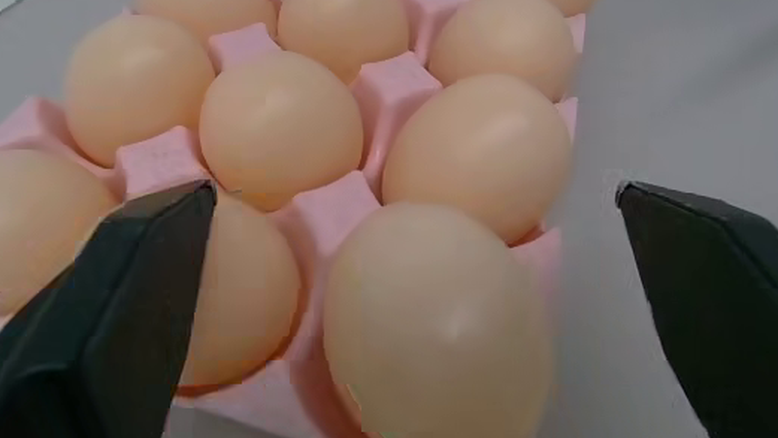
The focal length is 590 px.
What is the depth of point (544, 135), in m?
0.124
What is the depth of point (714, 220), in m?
0.078
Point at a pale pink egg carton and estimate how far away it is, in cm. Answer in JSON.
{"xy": [399, 88], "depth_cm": 14.7}
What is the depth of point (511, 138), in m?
0.121
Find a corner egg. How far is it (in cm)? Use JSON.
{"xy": [436, 340], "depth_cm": 8.2}
